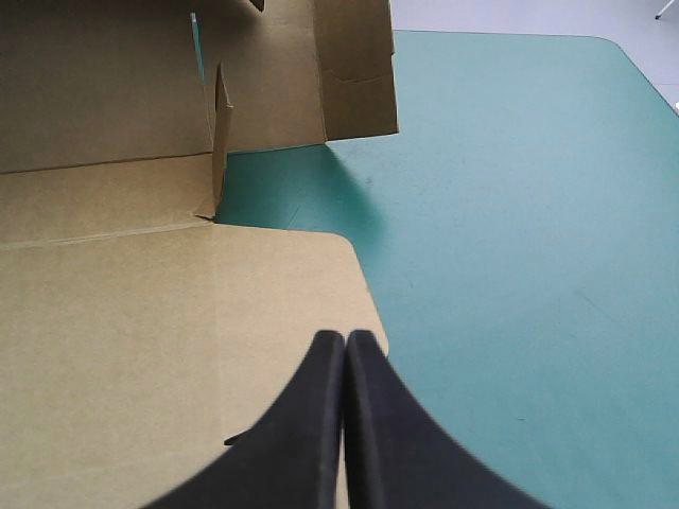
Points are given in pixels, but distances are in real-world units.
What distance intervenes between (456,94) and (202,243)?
13.01 inches

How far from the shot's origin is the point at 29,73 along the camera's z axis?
391 mm

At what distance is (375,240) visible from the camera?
1.275 feet

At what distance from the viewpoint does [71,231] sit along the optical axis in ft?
1.248

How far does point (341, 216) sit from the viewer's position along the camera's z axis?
0.408 meters

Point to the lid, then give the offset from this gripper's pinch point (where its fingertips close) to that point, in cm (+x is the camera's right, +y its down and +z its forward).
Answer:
(128, 318), offset (-13.1, 2.3, 20.4)

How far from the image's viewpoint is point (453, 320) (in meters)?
0.334

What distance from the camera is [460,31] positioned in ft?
2.330

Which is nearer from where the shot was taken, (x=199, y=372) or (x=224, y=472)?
(x=224, y=472)

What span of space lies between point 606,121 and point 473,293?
293 millimetres

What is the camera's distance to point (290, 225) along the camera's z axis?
39.9 cm

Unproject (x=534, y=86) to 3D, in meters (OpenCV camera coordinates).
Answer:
(0.217, -0.159, 0.584)

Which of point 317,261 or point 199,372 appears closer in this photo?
point 199,372

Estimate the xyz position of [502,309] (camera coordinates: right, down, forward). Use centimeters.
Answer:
(10.7, 5.2, 34.3)

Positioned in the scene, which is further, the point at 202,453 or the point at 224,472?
the point at 202,453

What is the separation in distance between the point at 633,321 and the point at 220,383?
26.0cm

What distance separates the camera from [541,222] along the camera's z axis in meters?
0.409

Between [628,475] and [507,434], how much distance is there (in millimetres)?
60
